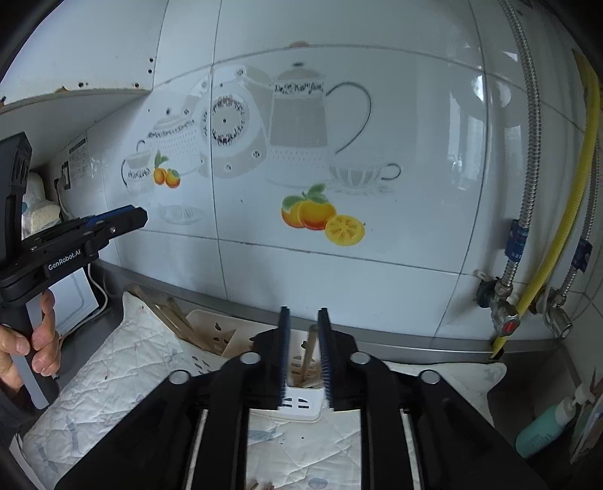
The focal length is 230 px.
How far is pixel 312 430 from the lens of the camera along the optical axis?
26.6 centimetres

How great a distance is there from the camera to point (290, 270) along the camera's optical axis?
306 mm

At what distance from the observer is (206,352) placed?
23.6cm

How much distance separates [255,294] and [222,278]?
5.9 centimetres

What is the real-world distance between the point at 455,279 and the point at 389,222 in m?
0.117

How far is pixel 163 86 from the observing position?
9.13 inches

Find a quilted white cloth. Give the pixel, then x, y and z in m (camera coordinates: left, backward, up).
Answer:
(124, 362), at (0.352, -0.328, -0.210)

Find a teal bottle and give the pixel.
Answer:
(542, 429)

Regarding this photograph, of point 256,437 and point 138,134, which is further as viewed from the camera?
point 138,134

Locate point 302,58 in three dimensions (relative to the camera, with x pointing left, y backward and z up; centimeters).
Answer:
(-0.2, -18.6, 21.7)

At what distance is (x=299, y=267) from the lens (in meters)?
0.301

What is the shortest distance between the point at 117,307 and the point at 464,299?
769 millimetres

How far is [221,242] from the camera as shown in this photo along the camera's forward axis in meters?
0.319

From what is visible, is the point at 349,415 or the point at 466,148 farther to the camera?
the point at 349,415

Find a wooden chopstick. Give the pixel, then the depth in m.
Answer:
(309,350), 0.262 m

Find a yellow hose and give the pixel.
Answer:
(571,212)

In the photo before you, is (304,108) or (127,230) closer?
(127,230)

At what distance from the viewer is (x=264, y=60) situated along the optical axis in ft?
0.638

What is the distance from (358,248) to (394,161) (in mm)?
109

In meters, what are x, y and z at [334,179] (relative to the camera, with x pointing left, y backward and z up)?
(-0.037, -0.240, 0.084)

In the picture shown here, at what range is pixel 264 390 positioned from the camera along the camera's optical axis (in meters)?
0.063
